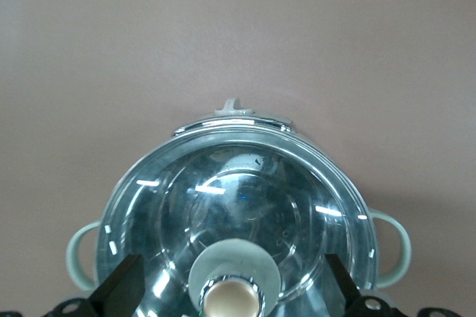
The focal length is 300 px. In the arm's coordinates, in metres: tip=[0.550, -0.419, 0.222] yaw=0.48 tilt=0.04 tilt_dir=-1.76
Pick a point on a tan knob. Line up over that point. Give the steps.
Tan knob: at (230, 302)
Where the gripper would land: (247, 185)
Gap right in the picture ≈ -0.007 m
Gap up in the picture ≈ -0.046 m
Picture right, in the arm's axes = (cos(yaw), sin(yaw)) = (cos(0.48), sin(0.48)) = (0.887, 0.462)
Picture up, in the arm's axes = (-sin(yaw), cos(yaw)) = (-0.462, 0.887)
Move = gap right · picture right + gap up · picture up = -0.007 · (0.887, 0.462) + (-0.046) · (-0.462, 0.887) = (0.015, -0.044) m
Target = tip + move = (0.550, -0.419) + (0.015, -0.044) = (0.565, -0.463) m
Distance to move = √(0.015² + (-0.044)²) = 0.046 m
Lined up to begin with (within 0.02 m)? 0.046 ≥ 0.02, so no
